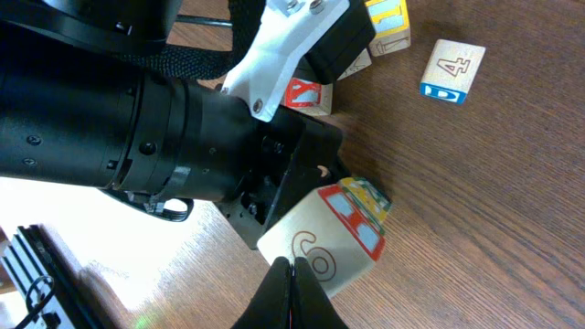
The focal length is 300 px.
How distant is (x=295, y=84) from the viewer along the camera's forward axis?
0.234m

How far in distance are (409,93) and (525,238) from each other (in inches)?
5.00

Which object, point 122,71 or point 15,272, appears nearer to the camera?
point 122,71

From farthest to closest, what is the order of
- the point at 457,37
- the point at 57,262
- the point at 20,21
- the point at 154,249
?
the point at 57,262, the point at 154,249, the point at 457,37, the point at 20,21

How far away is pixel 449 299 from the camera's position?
0.211 metres

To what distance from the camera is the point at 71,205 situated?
14.94 inches

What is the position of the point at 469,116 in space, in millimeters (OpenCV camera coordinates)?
(130, -34, 213)

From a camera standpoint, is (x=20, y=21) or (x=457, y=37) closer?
(x=20, y=21)

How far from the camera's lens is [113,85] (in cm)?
10.8

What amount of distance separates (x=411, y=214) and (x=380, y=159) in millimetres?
48

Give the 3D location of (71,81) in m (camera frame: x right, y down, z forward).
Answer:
(-0.074, -0.028, 0.099)

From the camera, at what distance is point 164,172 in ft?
0.403

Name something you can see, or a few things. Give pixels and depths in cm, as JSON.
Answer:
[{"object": "yellow-faced cube", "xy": [388, 22], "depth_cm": 20.8}]

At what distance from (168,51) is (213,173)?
0.054 meters

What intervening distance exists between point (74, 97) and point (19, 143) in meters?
0.022

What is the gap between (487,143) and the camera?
0.207 m

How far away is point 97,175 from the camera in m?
0.112

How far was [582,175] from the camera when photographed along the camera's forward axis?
0.611 feet
